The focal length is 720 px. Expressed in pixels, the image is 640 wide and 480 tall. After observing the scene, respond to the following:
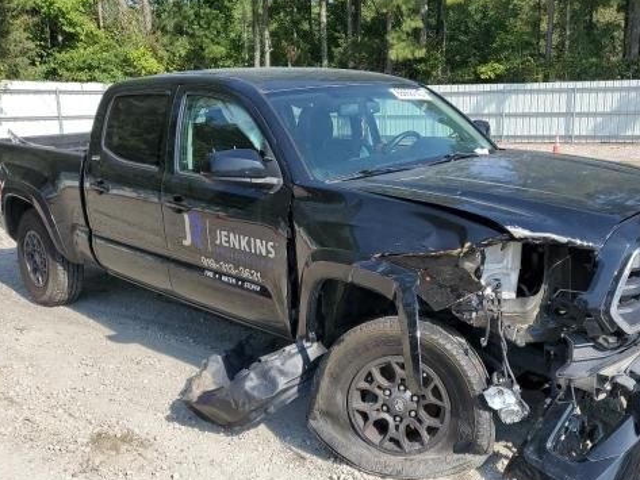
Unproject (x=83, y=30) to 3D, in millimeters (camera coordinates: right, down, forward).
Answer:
(-10137, -8987, 32138)

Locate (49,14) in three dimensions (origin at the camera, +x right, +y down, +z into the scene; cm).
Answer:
(-1112, -929, 3094)

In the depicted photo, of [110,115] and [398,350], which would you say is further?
[110,115]

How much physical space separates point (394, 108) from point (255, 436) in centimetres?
223

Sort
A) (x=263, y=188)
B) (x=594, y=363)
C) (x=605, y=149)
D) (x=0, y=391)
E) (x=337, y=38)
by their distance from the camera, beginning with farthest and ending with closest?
(x=337, y=38) → (x=605, y=149) → (x=0, y=391) → (x=263, y=188) → (x=594, y=363)

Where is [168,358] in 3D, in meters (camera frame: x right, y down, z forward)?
(-1.08, 0.85, 5.20)

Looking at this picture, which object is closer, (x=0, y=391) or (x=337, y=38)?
(x=0, y=391)

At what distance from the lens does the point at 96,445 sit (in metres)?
4.05

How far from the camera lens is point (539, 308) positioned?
3.18m

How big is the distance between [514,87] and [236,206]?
72.8ft

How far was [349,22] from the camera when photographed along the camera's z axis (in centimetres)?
3799

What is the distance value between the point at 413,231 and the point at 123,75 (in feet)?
95.1

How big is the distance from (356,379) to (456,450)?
601mm

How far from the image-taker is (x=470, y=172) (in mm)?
3868

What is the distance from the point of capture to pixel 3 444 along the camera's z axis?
4132 mm

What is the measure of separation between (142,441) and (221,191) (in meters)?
1.49

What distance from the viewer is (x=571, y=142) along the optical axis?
2334cm

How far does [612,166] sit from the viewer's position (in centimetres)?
422

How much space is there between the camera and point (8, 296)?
696cm

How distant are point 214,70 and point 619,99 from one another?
821 inches

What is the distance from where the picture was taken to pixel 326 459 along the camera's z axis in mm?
3773

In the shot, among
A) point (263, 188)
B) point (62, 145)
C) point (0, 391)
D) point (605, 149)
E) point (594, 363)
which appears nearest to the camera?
point (594, 363)

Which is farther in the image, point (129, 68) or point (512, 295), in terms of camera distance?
point (129, 68)
